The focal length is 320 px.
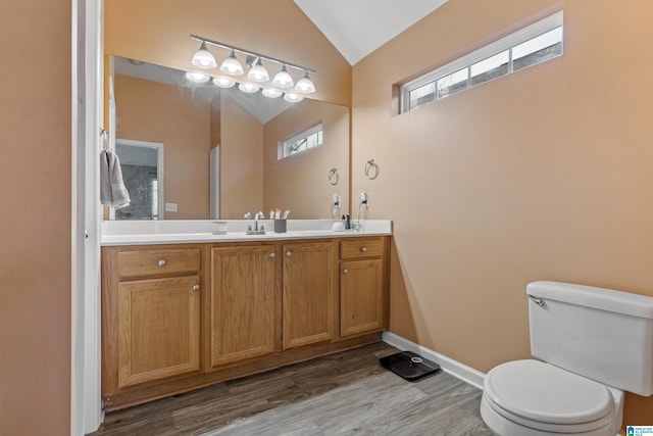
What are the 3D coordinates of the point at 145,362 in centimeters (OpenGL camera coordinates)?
(-94, -75, -166)

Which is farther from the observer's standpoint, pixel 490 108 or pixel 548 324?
pixel 490 108

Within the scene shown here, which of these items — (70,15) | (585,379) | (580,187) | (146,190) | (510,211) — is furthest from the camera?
(146,190)

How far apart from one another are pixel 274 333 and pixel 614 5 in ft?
7.78

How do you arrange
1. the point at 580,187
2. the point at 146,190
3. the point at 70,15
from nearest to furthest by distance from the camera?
the point at 70,15, the point at 580,187, the point at 146,190

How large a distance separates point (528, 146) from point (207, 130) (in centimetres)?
206

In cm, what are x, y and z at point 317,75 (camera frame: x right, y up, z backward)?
(-8, 124, -280)

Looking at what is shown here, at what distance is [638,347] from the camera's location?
1.17 m

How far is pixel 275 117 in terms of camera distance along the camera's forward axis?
2.64 m

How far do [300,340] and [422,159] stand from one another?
4.91 ft

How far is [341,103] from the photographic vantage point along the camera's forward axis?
9.60 feet

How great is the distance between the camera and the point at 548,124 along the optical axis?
1598 millimetres

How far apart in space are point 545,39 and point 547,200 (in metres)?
0.87

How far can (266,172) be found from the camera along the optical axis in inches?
103

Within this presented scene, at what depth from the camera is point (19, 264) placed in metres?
0.59

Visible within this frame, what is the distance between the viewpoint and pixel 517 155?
172 centimetres

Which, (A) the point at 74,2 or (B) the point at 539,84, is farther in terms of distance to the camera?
(B) the point at 539,84

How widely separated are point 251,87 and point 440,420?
2.49m

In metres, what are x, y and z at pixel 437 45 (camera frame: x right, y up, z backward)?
(0.75, 1.16, -2.16)

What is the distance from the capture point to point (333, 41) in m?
2.85

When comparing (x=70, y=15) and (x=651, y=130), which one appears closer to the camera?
(x=70, y=15)

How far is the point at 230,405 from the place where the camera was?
5.61ft

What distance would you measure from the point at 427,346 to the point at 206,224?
1.79 meters
